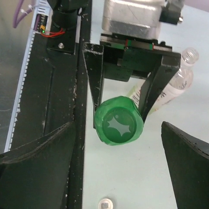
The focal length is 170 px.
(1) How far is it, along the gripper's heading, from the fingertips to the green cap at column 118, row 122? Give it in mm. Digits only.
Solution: 23
